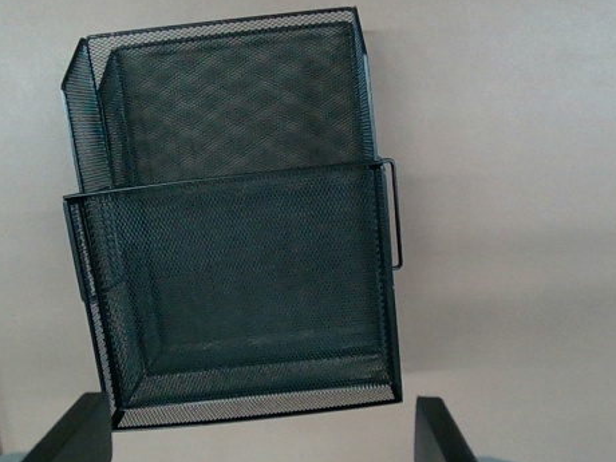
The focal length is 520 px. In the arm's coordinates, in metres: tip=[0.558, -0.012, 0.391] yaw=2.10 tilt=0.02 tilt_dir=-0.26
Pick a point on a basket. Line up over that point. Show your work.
Basket: pixel (228, 218)
Where the gripper would land: (293, 228)
Error right in the image ≈ -0.069 m
Error up in the image ≈ 0.011 m
Image right, in the arm's axes = (cos(yaw), sin(yaw)) = (cos(2.10), sin(2.10)) = (-0.505, 0.863)
Image up, in the arm's axes = (-sin(yaw), cos(yaw)) = (-0.863, -0.505)
Move = error right × image right + error up × image up = -0.069 × (-0.505, 0.863) + 0.011 × (-0.863, -0.505) = (0.025, -0.065) m
New position = tip + move = (0.558, -0.012) + (0.025, -0.065) = (0.583, -0.077) m
Distance to move = √(0.025² + (-0.065)²) = 0.070 m
Lined up before moving (within 0.02 m)? 0.070 ≥ 0.02, so no
